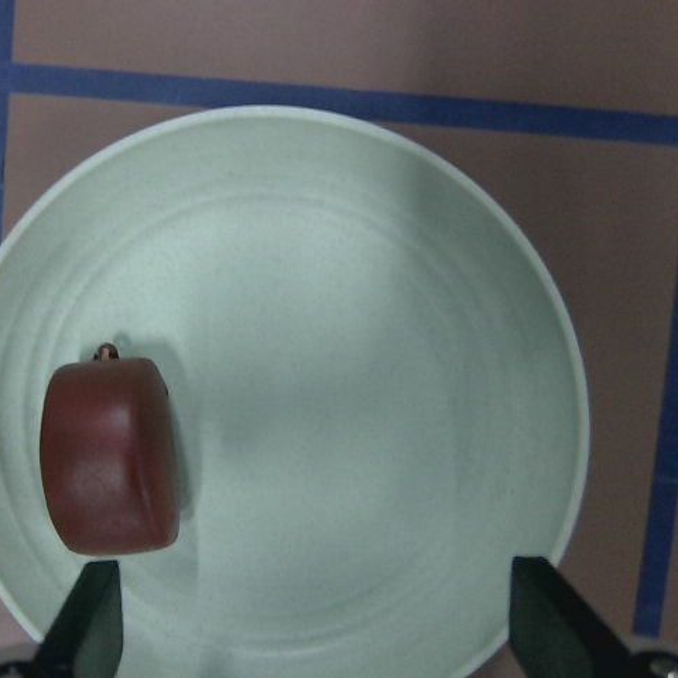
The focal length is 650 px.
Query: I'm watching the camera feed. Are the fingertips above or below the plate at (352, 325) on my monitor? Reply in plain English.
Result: The fingertips appear below the plate at (352, 325) in the picture.
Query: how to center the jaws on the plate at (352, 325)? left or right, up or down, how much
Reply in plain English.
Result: 18 mm right and 56 mm up to line up with the plate at (352, 325).
